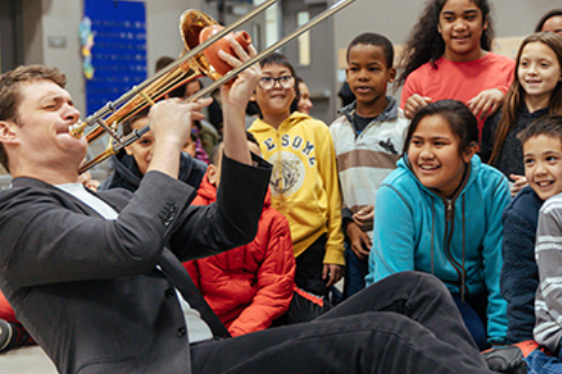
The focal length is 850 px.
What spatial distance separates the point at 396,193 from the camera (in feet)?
8.44

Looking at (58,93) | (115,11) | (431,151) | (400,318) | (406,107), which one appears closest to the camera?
(400,318)

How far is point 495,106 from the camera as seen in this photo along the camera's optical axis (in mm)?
3058

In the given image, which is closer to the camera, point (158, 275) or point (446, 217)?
point (158, 275)

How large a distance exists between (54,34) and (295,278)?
6110 millimetres

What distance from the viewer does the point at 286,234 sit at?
2931 mm

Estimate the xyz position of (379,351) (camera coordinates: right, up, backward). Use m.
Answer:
(0.17, -0.29, -1.47)

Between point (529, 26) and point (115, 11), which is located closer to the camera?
point (529, 26)

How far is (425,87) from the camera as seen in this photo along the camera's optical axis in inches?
133

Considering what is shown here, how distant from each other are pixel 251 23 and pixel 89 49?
5.56 feet

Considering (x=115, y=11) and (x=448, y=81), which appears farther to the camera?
(x=115, y=11)

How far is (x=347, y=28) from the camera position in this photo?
858 centimetres

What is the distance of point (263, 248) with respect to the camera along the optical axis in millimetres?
2893

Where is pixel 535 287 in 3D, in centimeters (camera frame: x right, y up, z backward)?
(75, -30, -246)

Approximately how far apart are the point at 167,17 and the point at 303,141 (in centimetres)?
670

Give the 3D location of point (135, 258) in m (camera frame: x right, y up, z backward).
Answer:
(-0.26, -0.13, -1.57)

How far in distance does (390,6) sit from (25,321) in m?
6.99

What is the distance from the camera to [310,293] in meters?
3.11

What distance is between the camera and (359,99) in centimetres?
330

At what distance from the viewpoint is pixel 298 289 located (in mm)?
3061

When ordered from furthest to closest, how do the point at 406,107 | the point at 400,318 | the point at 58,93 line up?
the point at 406,107 > the point at 58,93 > the point at 400,318

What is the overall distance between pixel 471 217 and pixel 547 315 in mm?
401

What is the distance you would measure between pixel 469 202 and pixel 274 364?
1.26 m
